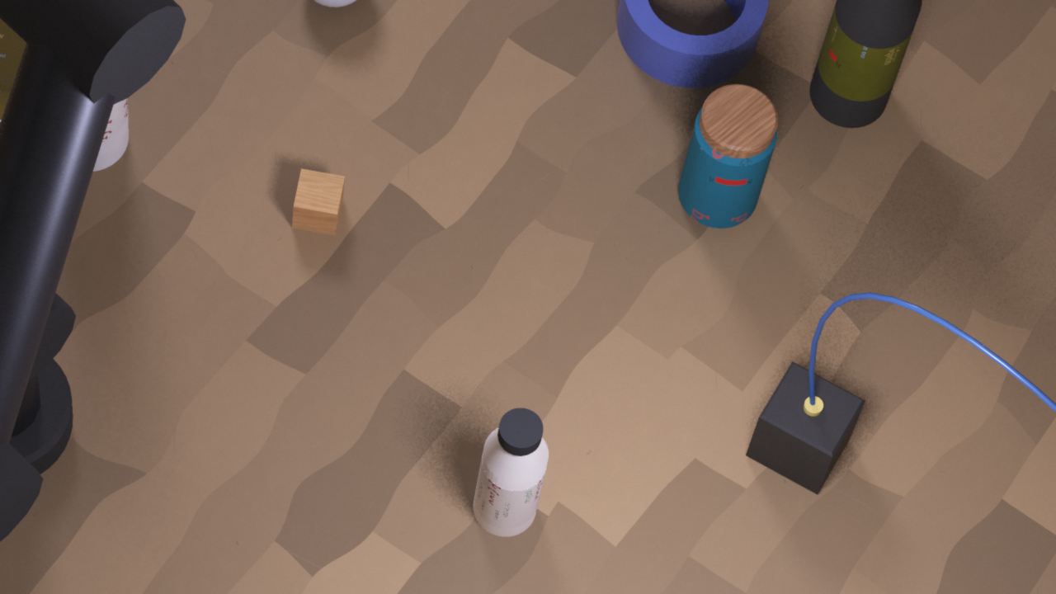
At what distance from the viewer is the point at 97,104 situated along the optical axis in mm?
2094

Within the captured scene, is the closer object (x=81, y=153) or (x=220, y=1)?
(x=81, y=153)

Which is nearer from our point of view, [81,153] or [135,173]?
[81,153]

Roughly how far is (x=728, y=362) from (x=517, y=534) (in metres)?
0.210

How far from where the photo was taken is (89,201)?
2.542 meters

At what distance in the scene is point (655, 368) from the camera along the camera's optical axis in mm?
2521

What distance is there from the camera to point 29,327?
2.116m

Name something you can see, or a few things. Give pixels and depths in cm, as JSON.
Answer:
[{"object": "bottle", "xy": [511, 474], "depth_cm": 236.2}]

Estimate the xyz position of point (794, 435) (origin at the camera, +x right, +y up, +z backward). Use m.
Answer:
(0.187, -0.097, -2.432)

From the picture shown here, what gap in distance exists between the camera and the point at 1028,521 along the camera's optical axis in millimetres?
2492

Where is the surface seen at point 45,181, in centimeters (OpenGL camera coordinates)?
(-29.1, 6.9, -209.2)

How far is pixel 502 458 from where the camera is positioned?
2356mm

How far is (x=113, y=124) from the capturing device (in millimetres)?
2508

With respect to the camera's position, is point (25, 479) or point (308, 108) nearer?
point (25, 479)

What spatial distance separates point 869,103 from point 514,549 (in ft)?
1.464

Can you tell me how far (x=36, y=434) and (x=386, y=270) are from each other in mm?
292

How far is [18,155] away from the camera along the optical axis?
2.092 m

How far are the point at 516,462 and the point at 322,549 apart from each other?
0.170 meters
